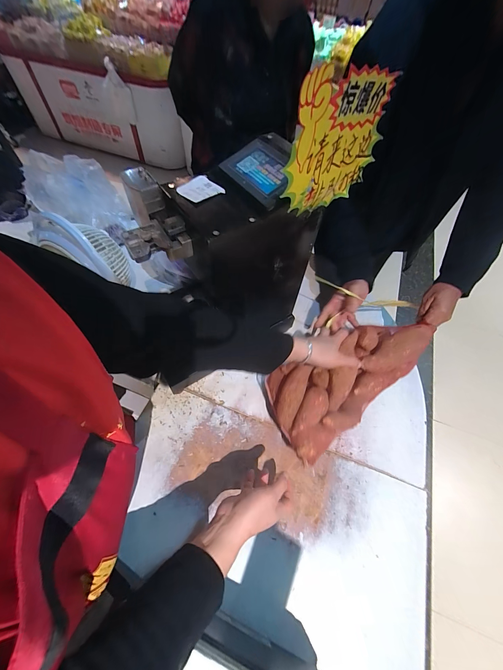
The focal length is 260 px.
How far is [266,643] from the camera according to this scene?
0.38 meters

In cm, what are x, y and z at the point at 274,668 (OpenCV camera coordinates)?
(2.8, 42.2, 33.0)

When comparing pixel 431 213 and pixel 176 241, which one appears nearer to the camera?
pixel 176 241

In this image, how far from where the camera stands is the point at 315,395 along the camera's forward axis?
0.52 meters

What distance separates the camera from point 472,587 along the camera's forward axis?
1090 mm

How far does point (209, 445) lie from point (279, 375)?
0.709 feet

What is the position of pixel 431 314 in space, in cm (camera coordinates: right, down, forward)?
(40.6, -4.6, 59.1)

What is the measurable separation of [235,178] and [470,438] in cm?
168.1

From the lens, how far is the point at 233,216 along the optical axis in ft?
1.23

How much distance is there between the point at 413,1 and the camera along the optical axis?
41.9 cm

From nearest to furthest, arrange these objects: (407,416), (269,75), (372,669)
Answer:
(372,669) < (407,416) < (269,75)

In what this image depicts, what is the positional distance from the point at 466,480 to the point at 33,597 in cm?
177.2

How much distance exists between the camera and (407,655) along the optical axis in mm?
412

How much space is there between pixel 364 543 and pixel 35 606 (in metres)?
0.52

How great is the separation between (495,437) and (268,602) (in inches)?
63.50

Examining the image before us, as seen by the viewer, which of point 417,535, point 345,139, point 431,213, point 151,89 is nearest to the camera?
point 345,139

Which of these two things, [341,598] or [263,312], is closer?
[341,598]

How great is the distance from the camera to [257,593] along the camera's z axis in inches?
17.50

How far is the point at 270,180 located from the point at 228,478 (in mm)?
551

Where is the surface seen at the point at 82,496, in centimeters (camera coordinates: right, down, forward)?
(-14.8, 14.2, 22.9)

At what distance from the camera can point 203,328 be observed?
0.35 m

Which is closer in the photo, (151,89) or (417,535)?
(417,535)

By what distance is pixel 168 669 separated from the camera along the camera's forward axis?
0.813ft
